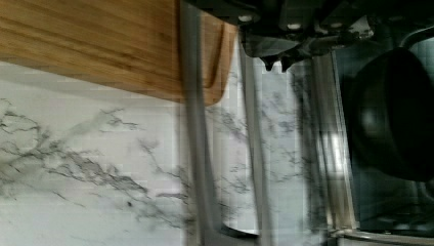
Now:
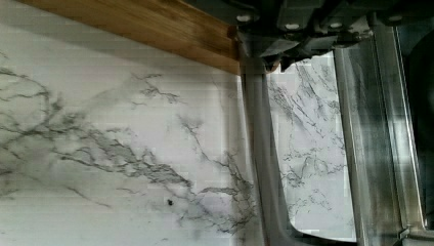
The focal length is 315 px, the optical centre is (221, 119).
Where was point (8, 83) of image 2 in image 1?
[12, 121]
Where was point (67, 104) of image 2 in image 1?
[52, 134]
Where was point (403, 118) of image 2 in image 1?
[338, 135]
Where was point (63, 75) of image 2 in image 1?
[50, 114]
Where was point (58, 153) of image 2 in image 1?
[46, 168]
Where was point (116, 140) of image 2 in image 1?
[88, 159]
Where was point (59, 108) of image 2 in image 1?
[47, 137]
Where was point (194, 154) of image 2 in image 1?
[151, 168]
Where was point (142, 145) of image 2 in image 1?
[108, 161]
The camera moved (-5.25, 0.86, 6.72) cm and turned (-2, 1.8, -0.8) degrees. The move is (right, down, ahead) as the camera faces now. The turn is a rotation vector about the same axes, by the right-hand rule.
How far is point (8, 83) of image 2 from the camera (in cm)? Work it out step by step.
Same point in image 1: (12, 121)
Lens distortion: small
With the camera's turn undone = (12, 121) rotated by (2, -1.8, 0.8) degrees = (-3, 107)
Shift in y = 107 - 83 = 24 px
Pixels from centre = 107 - 119 = -12 px
Depth = (focal length * move down - pixels from centre * move ahead) / shift = (315 * 0.86 - (-12) * 6.72) / 24 = (270.9 - (-80.64)) / 24 = 351.54 / 24 = 14.6 cm
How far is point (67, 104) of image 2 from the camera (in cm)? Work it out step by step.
Same point in image 1: (52, 134)
Lens distortion: small
With the camera's turn undone = (52, 134) rotated by (2, -1.8, 0.8) degrees = (39, 121)
Shift in x = 39 - 67 = -28 px
Pixels from centre = 39 - 221 = -182 px
Depth = (focal length * move right - pixels from centre * move ahead) / shift = (315 * (-5.25) - (-182) * 6.72) / (-28) = (-1653.75 - (-1223.04)) / (-28) = -430.71 / (-28) = 15.4 cm
